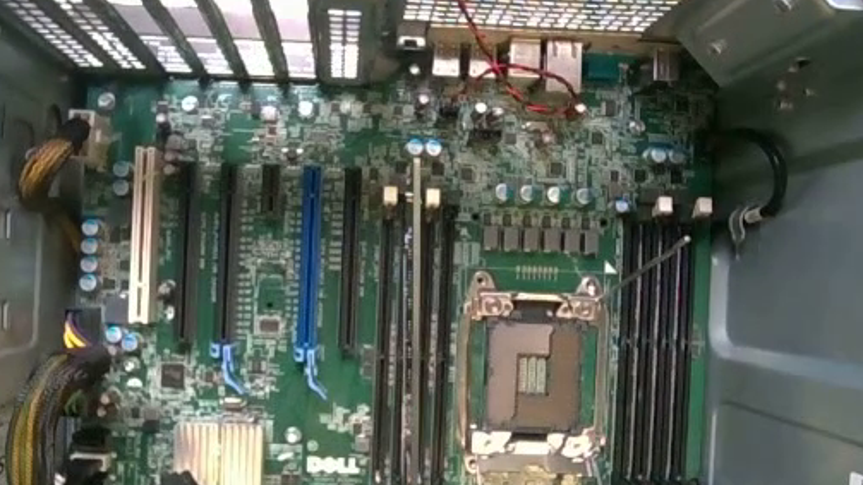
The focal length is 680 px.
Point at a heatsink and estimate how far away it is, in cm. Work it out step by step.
Position in the image: (218, 451)
Endpoints: (174, 466), (261, 466)
Size in pixels = 261 − 174 = 87 px
Real size ≈ 4.3 cm
Distance = focal length × real size / size in pixels = 680 × 4.3 / 87 = 33.6 cm
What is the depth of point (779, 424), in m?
0.293
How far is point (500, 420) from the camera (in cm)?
34.7
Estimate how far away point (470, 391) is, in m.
0.347
